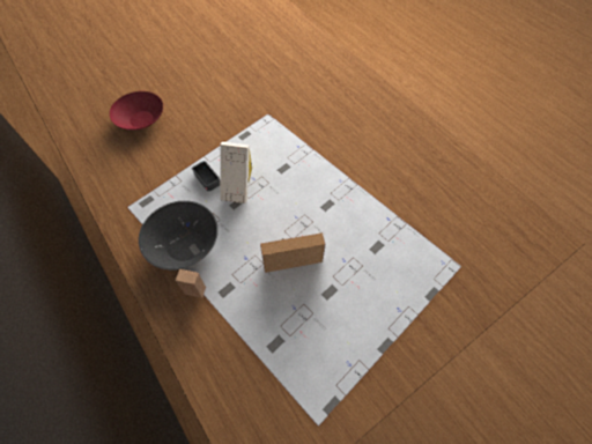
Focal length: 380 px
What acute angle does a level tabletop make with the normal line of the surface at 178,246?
90°.

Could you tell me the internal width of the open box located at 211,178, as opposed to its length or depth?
3.4 centimeters.

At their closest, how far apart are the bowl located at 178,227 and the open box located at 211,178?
7.4 centimeters.

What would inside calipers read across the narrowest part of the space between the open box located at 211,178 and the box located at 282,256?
22.6 centimeters.

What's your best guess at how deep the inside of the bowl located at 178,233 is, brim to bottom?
5.3 centimeters.

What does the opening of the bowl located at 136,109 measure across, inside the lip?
13.7 centimeters.

